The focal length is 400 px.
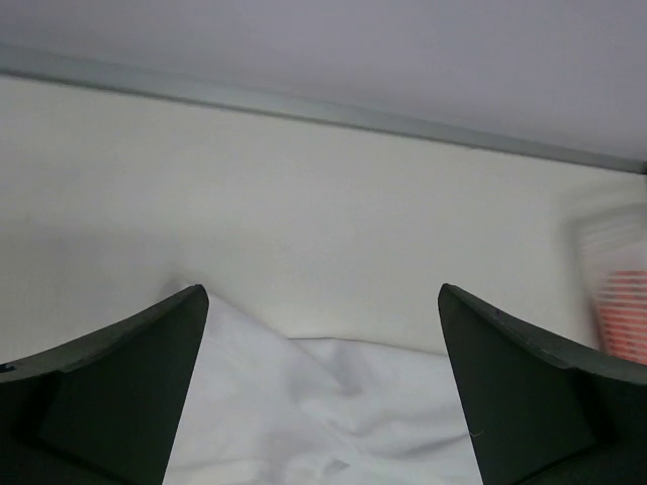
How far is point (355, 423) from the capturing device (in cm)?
39.5

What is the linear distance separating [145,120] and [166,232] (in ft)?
0.37

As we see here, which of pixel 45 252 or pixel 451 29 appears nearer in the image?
pixel 45 252

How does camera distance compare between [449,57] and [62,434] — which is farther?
[449,57]

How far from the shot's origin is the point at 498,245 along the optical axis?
1.712 ft

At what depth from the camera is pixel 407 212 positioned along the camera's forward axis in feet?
1.55

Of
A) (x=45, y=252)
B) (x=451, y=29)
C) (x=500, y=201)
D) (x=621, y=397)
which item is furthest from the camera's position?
(x=500, y=201)

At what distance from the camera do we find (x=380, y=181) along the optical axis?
0.47 m

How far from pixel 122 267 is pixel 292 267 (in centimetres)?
15.6

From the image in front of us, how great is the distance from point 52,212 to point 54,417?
333 millimetres

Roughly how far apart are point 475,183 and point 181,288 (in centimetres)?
39.0

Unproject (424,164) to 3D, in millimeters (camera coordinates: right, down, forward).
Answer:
(128, -109, 494)

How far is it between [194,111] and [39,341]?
0.25 metres

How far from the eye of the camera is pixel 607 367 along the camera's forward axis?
7.2cm

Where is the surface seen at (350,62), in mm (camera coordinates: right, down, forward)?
(31, -203, 421)

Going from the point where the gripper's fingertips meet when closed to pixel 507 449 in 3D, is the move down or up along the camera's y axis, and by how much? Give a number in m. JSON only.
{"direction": "down", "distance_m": 0.030}

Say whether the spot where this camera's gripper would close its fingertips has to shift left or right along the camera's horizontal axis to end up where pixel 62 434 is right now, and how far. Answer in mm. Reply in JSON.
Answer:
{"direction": "left", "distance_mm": 44}

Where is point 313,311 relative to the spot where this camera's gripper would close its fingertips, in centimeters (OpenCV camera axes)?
(-0.7, 4.4, 25.5)

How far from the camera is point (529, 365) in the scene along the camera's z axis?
0.272 feet

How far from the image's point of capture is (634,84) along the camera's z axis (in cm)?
47.7

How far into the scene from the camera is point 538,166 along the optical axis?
0.58m

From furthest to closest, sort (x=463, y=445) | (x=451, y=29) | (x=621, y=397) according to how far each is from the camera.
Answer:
(x=463, y=445) → (x=451, y=29) → (x=621, y=397)

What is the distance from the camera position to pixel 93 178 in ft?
1.16

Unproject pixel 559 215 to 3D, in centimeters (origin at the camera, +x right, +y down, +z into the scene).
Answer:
(35.2, -5.3, 57.7)

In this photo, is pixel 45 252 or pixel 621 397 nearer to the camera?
pixel 621 397

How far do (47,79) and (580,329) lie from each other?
70.6 cm

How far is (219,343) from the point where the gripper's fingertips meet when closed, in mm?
245
